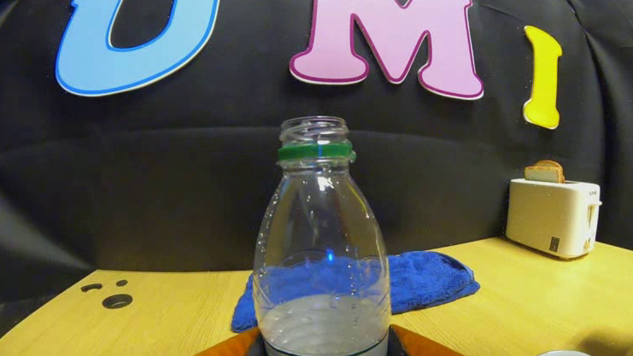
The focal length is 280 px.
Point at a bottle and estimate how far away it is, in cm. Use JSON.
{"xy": [324, 294], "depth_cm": 8.7}
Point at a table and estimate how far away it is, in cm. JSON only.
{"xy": [157, 319], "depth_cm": 27.6}
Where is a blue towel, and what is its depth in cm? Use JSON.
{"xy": [430, 281], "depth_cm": 34.3}
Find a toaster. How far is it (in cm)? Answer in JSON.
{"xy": [553, 215], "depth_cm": 39.6}
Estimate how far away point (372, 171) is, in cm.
40.9
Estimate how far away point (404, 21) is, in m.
0.328
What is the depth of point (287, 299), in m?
0.088
